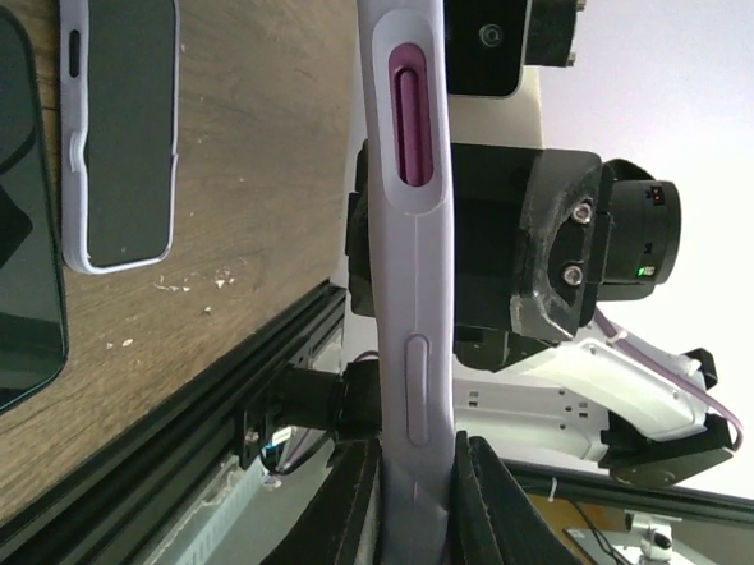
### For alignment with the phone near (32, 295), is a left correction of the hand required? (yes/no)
Yes

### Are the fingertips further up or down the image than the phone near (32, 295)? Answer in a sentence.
In the image, the fingertips appear further down.

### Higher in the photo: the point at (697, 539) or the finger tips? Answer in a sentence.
In the photo, the finger tips appear higher than the point at (697, 539).

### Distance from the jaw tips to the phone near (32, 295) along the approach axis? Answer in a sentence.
Only counting the approach direction, the phone near (32, 295) is forward of the fingertip plane by 11.2 centimeters.

